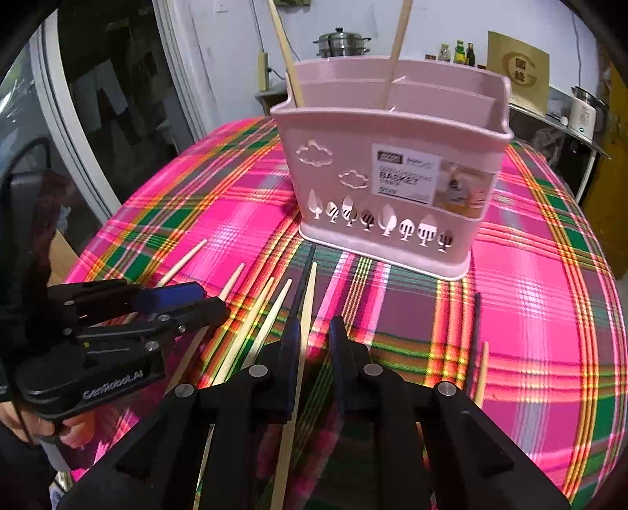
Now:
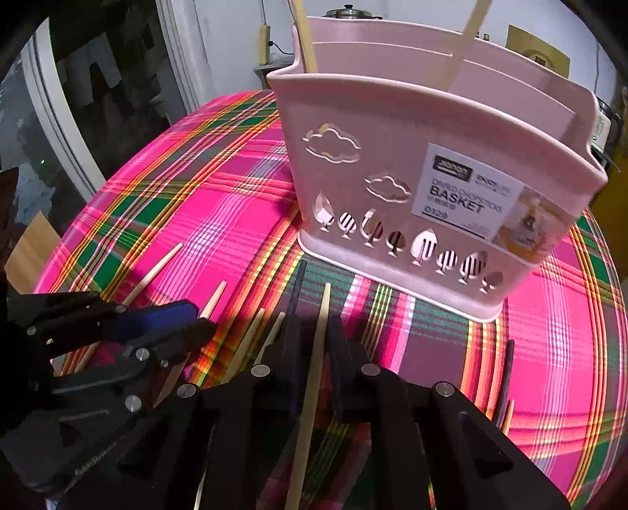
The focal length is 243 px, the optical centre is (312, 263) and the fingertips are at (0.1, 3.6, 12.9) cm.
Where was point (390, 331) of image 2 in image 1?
[370, 288]
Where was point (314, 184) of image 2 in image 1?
[307, 185]
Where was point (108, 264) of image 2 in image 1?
[138, 261]
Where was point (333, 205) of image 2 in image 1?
[321, 198]
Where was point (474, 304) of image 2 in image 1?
[438, 264]
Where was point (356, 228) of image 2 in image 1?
[339, 213]
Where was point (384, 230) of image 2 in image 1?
[357, 211]
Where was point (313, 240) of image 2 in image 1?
[310, 228]
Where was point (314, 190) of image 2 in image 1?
[307, 189]
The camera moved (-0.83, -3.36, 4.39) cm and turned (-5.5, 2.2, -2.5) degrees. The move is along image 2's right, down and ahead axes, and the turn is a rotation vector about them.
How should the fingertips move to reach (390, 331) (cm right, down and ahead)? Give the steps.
Same point in image 1: (370, 288)
Lens distortion: small
Corrected for the turn = (370, 288) rotated by (5.5, -2.2, 2.5) degrees = (359, 267)
Parallax in y = 267 - 331 = -64 px
Pixels from centre = 267 - 263 = 4 px
Depth = (focal length * move down - pixels from centre * move ahead) / parallax = (243 * (-3.36) - 4 * 4.39) / (-64) = (-816.48 - 17.56) / (-64) = -834.04 / (-64) = 13.0 cm
Right of the camera ~ 4.5 cm
Down from the camera ~ 3.9 cm
From the fingertips = (right, down, depth) - fingertips = (4.5, 3.9, 13.0) - (0.1, 3.6, 12.9) = (4.4, 0.3, 0.1) cm
Would closing now pinch that exact spot? maybe
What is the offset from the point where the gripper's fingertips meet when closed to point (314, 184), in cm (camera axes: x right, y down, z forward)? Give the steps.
Same point in image 1: (307, 185)
Lens distortion: too large to triangulate
Estimated depth ~ 11.4 cm
Right of the camera = (x - centre x) * depth / focal length = (314 - 312) * 11.4 / 243 = 0.1 cm
Down from the camera = (y - centre y) * depth / focal length = (184 - 263) * 11.4 / 243 = -3.7 cm
From the fingertips = (right, down, depth) - fingertips = (0.1, -3.7, 11.4) - (0.1, 3.6, 12.9) = (0.0, -7.3, -1.5) cm
Would closing now pinch that exact spot? no
